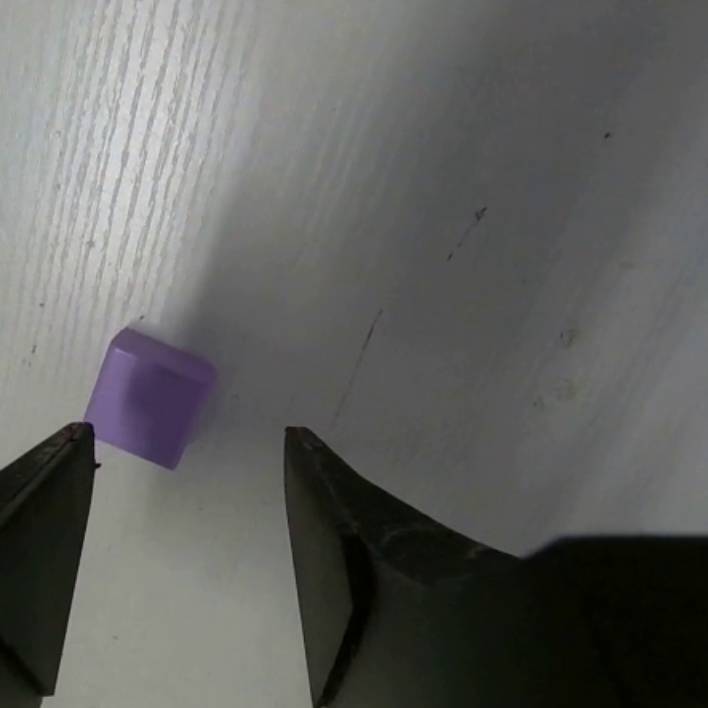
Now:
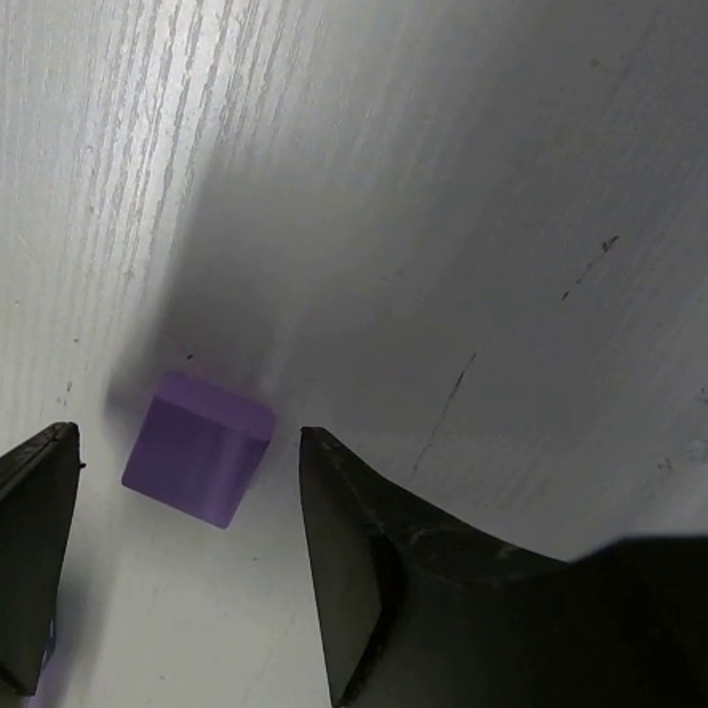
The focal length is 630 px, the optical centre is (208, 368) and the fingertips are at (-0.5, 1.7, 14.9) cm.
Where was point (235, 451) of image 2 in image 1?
[180, 399]
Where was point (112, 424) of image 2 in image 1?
[71, 378]
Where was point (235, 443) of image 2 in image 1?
[180, 392]
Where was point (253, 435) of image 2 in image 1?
[196, 385]
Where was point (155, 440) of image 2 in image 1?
[109, 391]
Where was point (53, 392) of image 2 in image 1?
[19, 354]
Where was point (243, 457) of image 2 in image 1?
[187, 404]
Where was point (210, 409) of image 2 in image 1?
[157, 362]
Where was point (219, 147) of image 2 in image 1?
[168, 133]
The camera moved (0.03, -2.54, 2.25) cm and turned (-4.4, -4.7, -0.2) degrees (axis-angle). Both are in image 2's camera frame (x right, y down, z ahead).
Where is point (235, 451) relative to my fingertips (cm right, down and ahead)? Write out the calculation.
In image 1: (180, 399)
Lens distortion: small
With the camera's turn undone = (180, 399) rotated by (4.4, 4.7, 0.2) degrees = (232, 351)
Shift in y = 351 - 451 = -100 px
Pixels from centre = 351 - 368 = -17 px
Depth = (focal length * move down - pixels from centre * move ahead) / shift = (630 * (-2.54) - (-17) * 2.25) / (-100) = (-1600.2 - (-38.25)) / (-100) = -1561.95 / (-100) = 15.6 cm
Right of the camera = (x - centre x) * depth / focal length = (235 - 208) * 15.6 / 630 = 0.7 cm
Down from the camera = (y - centre y) * depth / focal length = (451 - 368) * 15.6 / 630 = 2.1 cm
From the fingertips = (right, down, depth) - fingertips = (0.7, 2.1, 15.6) - (-0.5, 1.7, 14.9) = (1.2, 0.4, 0.7) cm
Between the fingers? yes
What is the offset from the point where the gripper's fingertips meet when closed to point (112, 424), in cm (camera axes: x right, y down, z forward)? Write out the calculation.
In image 1: (71, 378)
Lens distortion: small
With the camera's turn undone = (71, 378) rotated by (4.4, 4.7, 0.2) degrees = (124, 329)
Shift in y = 329 - 424 = -95 px
Pixels from centre = 329 - 368 = -39 px
Depth = (focal length * move down - pixels from centre * move ahead) / shift = (630 * (-2.54) - (-39) * 2.25) / (-95) = (-1600.2 - (-87.75)) / (-95) = -1512.45 / (-95) = 15.9 cm
Right of the camera = (x - centre x) * depth / focal length = (112 - 208) * 15.9 / 630 = -2.4 cm
Down from the camera = (y - centre y) * depth / focal length = (424 - 368) * 15.9 / 630 = 1.4 cm
From the fingertips = (right, down, depth) - fingertips = (-2.4, 1.4, 15.9) - (-0.5, 1.7, 14.9) = (-1.9, -0.3, 1.0) cm
Between the fingers? maybe
